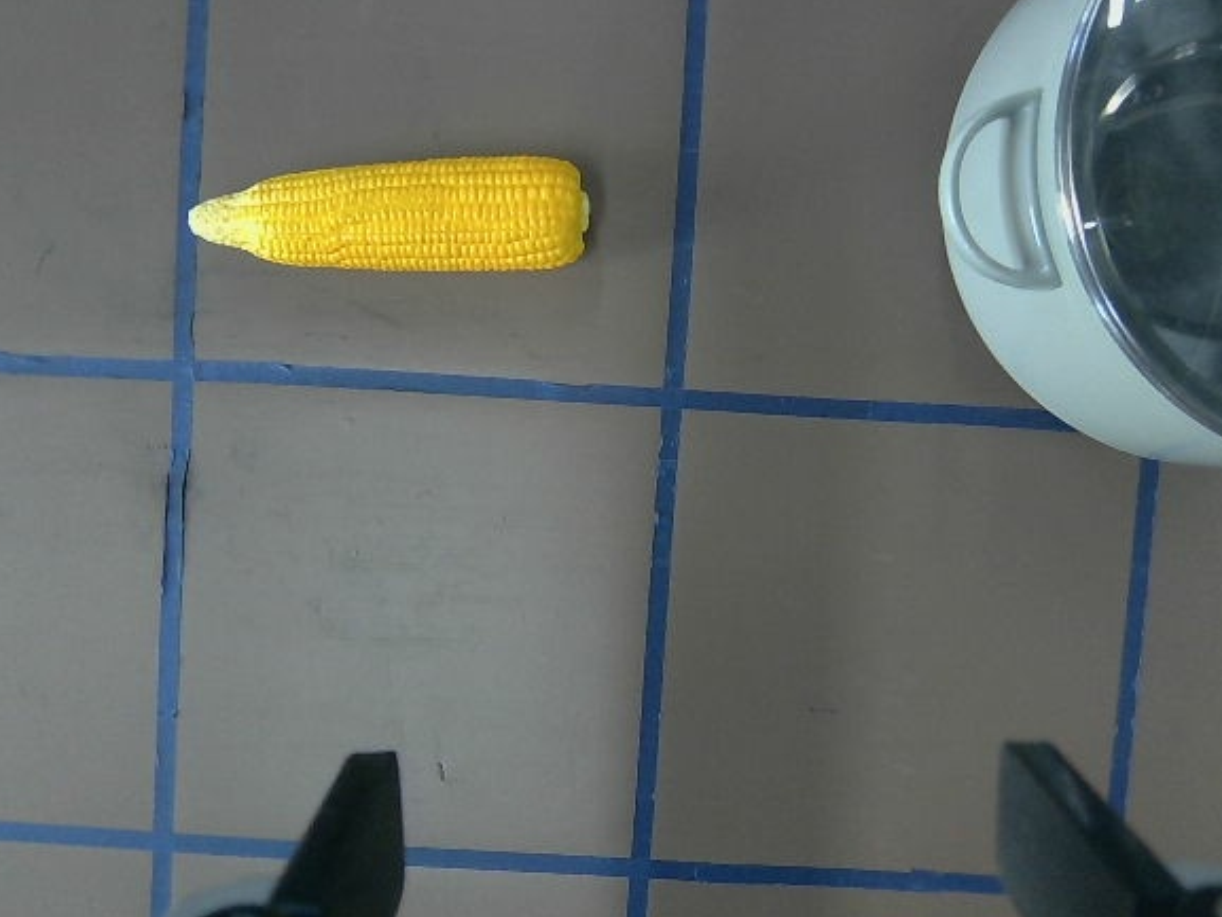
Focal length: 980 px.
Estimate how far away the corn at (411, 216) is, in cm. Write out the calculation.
Real span ≈ 18.4 cm
Edges: (189, 223), (589, 211)
Span in pixels = sqrt((589 - 189)^2 + (223 - 211)^2) = 400 px
Depth = focal length * real span / span in pixels = 980 * 18.4 / 400 = 45.1 cm
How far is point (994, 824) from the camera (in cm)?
49.5
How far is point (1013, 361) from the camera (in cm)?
43.1
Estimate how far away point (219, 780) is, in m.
0.489
